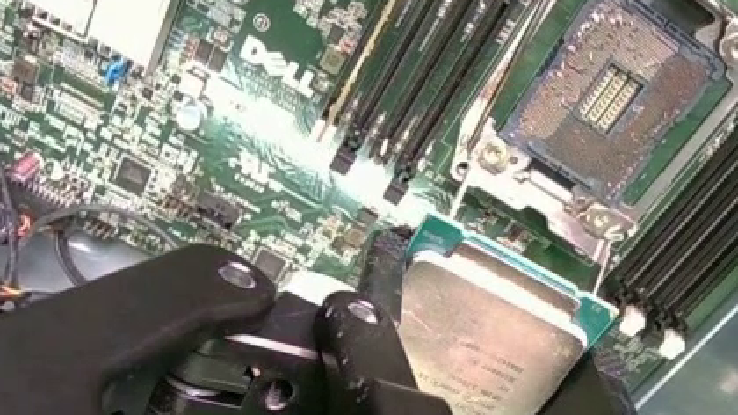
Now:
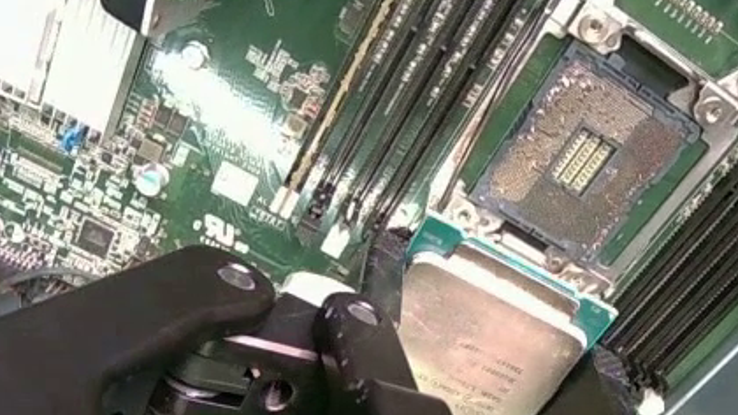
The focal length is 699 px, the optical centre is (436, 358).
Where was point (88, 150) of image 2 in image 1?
[129, 85]
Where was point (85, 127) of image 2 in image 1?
[128, 61]
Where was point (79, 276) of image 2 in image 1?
[116, 214]
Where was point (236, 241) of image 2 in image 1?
[270, 179]
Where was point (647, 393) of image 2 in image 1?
[668, 332]
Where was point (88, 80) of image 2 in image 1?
[134, 10]
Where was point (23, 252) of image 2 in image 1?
[62, 190]
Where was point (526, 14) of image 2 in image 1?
out of view
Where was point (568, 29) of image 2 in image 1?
out of view
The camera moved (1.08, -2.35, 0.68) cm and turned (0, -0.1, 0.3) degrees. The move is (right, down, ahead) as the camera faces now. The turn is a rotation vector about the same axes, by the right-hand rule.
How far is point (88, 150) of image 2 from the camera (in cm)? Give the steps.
Match in image 1: (129, 85)
Lens distortion: small
With the camera's turn undone = (129, 85) rotated by (0, 0.1, -0.3) degrees = (129, 87)
Parallax in y = 87 - 150 = -63 px
Pixels from centre = 87 - 358 = -271 px
Depth = (focal length * move down - pixels from centre * move ahead) / parallax = (699 * (-2.35) - (-271) * 0.68) / (-63) = (-1642.65 - (-184.28)) / (-63) = -1458.37 / (-63) = 23.1 cm
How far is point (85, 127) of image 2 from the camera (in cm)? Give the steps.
Match in image 1: (128, 61)
Lens distortion: small
With the camera's turn undone = (128, 61) rotated by (0, 0.1, -0.3) degrees = (128, 63)
Parallax in y = 63 - 127 = -64 px
Pixels from centre = 63 - 358 = -295 px
Depth = (focal length * move down - pixels from centre * move ahead) / parallax = (699 * (-2.35) - (-295) * 0.68) / (-64) = (-1642.65 - (-200.6)) / (-64) = -1442.05 / (-64) = 22.5 cm
